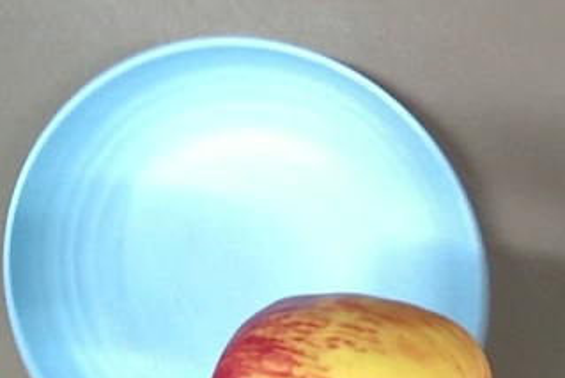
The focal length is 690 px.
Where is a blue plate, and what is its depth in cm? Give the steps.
Pixel: (220, 178)
Opposite edges: (11, 321), (435, 145)
Apparent size = sqrt((435 - 11)**2 + (321 - 145)**2) = 459 px
True size ~ 19.2 cm
Distance from the camera = focal length * true size / apparent size = 690 * 19.2 / 459 = 28.9 cm
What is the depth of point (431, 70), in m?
0.279
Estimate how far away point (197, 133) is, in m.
0.283
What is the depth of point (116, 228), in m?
0.294
